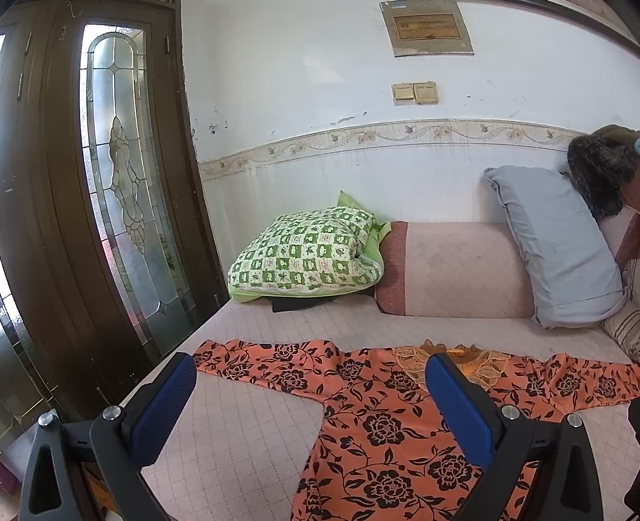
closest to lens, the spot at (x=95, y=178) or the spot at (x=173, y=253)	the spot at (x=95, y=178)
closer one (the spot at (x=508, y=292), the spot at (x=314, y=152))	the spot at (x=508, y=292)
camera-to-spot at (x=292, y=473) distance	33 centimeters
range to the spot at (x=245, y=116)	110 centimeters
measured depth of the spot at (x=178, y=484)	30 centimeters
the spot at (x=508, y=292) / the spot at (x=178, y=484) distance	94 centimeters
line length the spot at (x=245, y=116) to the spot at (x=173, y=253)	71 centimeters
